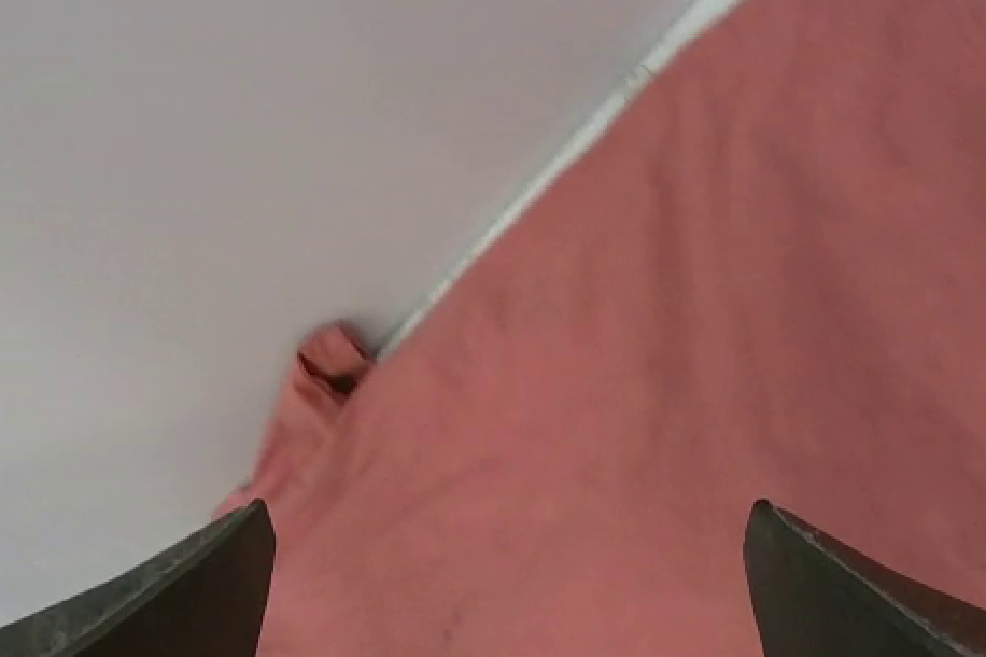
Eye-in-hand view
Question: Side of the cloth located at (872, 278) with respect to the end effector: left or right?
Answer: Right, I think.

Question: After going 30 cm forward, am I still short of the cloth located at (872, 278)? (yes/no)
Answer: no

